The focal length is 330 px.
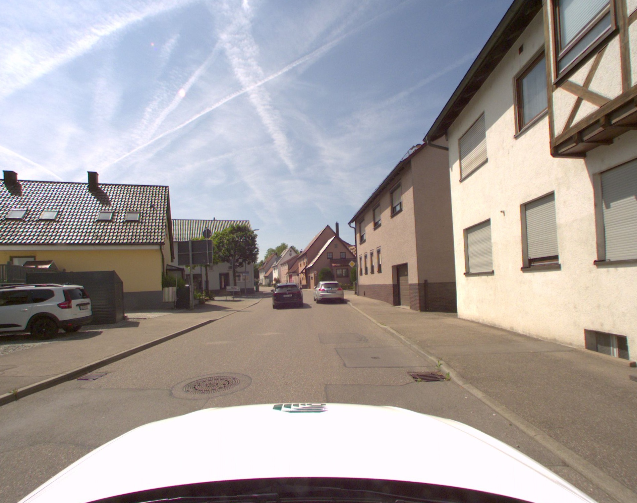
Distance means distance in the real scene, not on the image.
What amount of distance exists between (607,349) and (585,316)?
565 mm

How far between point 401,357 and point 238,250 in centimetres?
3105

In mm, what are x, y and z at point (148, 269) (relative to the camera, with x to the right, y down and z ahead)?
(-10152, 1053, 18547)

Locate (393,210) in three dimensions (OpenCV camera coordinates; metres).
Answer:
(3.87, -2.06, 17.89)

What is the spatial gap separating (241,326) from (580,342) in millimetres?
9174

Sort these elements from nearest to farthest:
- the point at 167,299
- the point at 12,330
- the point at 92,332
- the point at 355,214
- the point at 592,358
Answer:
the point at 592,358
the point at 12,330
the point at 92,332
the point at 167,299
the point at 355,214

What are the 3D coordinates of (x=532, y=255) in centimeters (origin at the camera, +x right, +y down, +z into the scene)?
(452, 11, 731)

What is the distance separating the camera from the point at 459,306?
11048 mm

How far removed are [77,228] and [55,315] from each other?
35.7 ft

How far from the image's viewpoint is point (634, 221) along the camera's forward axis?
5.00m

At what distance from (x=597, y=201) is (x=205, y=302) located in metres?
21.8

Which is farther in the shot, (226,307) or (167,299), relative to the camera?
(226,307)

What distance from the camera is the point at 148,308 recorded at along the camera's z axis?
59.1 feet

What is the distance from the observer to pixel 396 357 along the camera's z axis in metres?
6.23

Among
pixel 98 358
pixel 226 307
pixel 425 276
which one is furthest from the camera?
pixel 226 307

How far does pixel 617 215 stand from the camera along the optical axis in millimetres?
5275

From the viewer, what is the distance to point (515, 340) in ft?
22.3

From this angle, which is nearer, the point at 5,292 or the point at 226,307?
the point at 5,292

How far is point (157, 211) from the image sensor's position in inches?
810

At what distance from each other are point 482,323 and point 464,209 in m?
3.51

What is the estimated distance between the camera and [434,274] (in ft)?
47.3

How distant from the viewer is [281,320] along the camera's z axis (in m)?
12.1
